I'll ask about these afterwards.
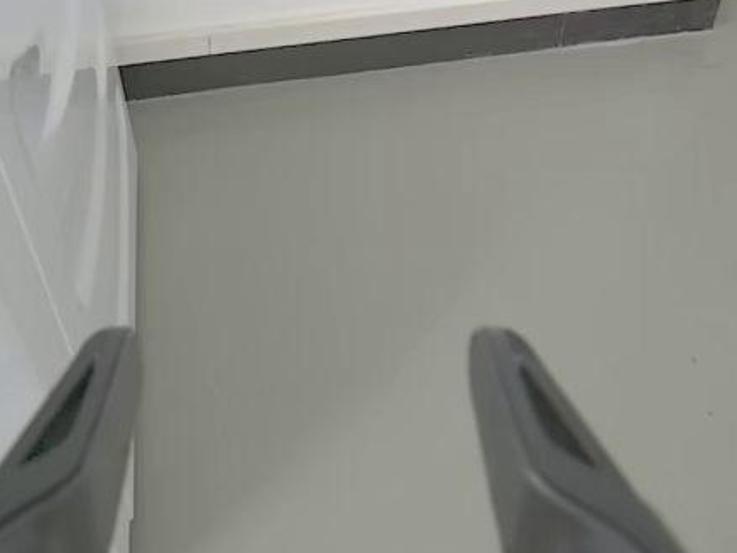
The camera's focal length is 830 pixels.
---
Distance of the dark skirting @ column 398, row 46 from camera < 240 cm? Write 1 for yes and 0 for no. 1
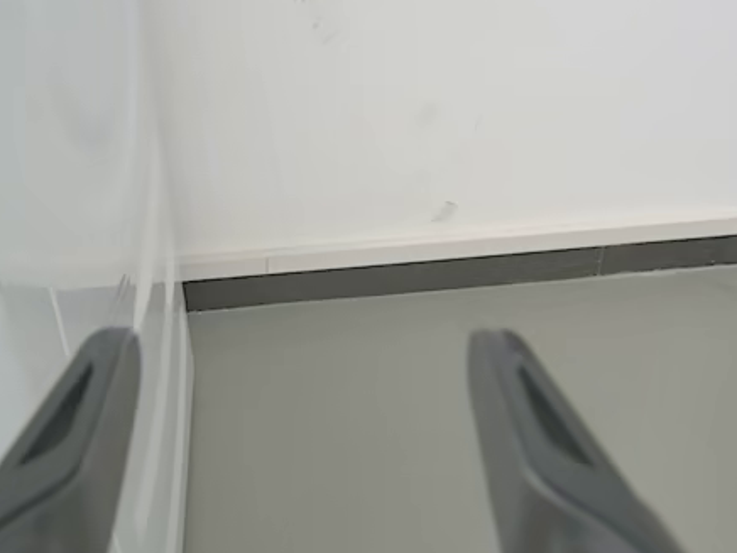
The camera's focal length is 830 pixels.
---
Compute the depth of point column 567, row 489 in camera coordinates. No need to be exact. 9 cm
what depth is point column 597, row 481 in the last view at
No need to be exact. 9 cm
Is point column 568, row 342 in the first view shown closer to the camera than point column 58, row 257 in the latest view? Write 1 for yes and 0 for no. 0
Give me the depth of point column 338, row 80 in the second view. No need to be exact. 90 cm
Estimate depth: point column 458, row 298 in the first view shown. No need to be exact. 73 cm
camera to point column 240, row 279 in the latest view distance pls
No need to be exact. 101 cm
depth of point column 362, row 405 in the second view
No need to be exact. 87 cm
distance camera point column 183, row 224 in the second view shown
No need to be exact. 97 cm
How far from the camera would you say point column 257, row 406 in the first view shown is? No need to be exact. 65 cm
